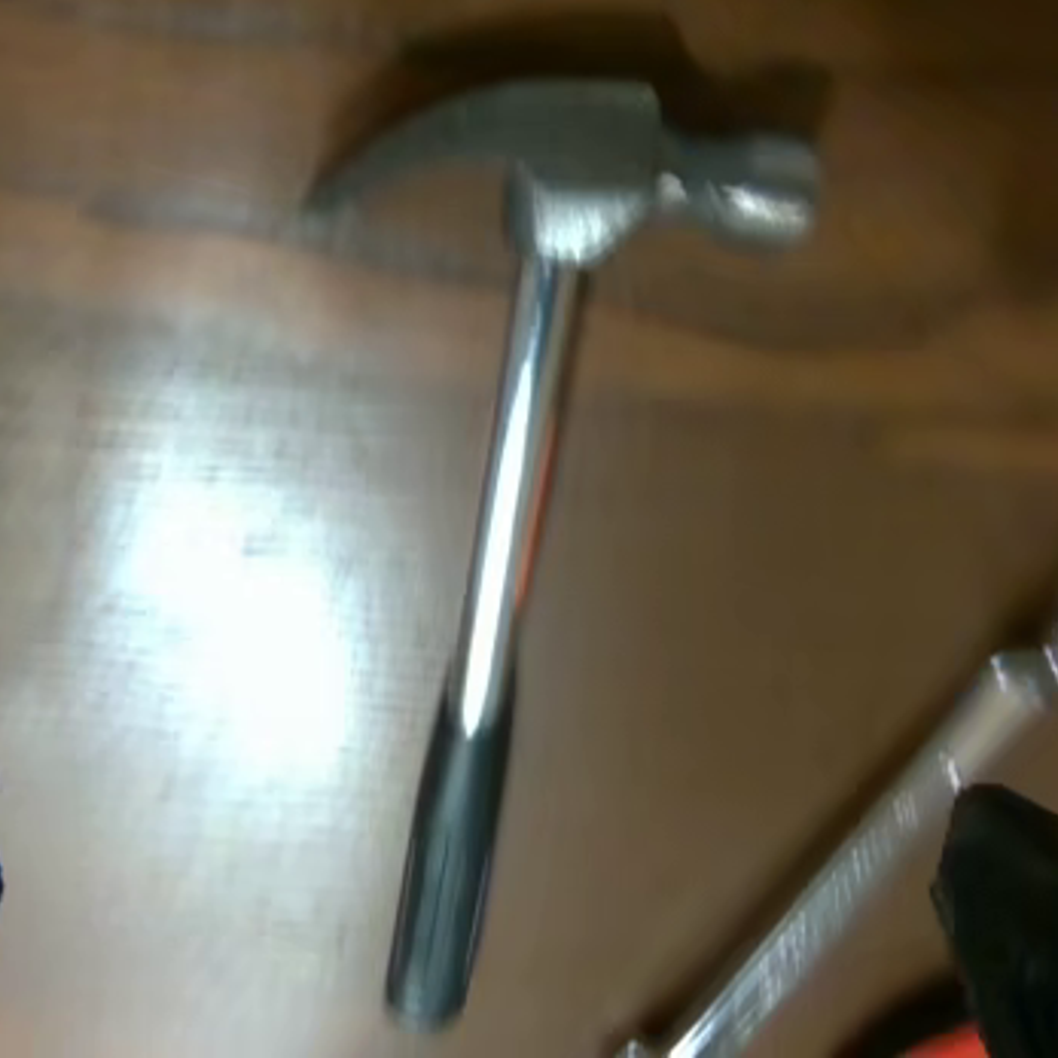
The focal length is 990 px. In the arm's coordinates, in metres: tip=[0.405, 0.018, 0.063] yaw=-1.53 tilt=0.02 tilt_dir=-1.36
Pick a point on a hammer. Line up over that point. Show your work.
Hammer: pixel (501, 544)
Going straight down, the gripper lands at: (449, 527)
Offset right in the picture ≈ 0.009 m
Offset up in the picture ≈ -0.003 m
Picture right, in the arm's axes = (cos(yaw), sin(yaw)) = (cos(-1.53), sin(-1.53)) = (0.041, -0.999)
Picture up, in the arm's axes = (-sin(yaw), cos(yaw)) = (0.999, 0.041)
Move = offset right · picture right + offset up · picture up = 0.009 · (0.041, -0.999) + (-0.003) · (0.999, 0.041) = (-0.003, -0.009) m
Goal = tip + move = (0.405, 0.018) + (-0.003, -0.009) = (0.402, 0.009) m
Length of the move = √((-0.003)² + (-0.009)²) = 0.009 m
Already lined up (within 0.02 m)? 0.009 < 0.02, so yes
